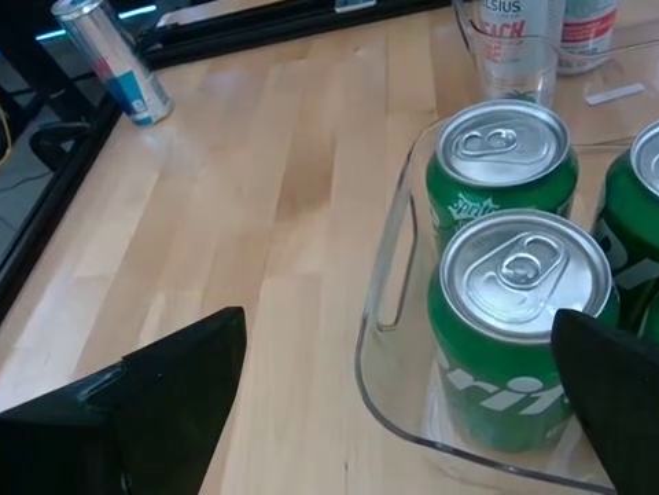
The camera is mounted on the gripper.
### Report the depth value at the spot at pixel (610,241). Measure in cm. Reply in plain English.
The depth of the spot at pixel (610,241) is 17.5 cm.

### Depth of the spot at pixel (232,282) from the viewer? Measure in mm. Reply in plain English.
The estimated depth of the spot at pixel (232,282) from the camera is 344 mm.

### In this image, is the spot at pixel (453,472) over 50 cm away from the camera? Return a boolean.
False

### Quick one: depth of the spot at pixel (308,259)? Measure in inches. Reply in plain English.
Along the camera's viewing axis, the spot at pixel (308,259) is 13.3 in out.

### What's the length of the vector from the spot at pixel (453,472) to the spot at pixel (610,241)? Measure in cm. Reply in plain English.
The distance of the spot at pixel (453,472) from the spot at pixel (610,241) is about 13.8 cm.

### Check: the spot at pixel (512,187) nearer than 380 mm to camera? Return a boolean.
True

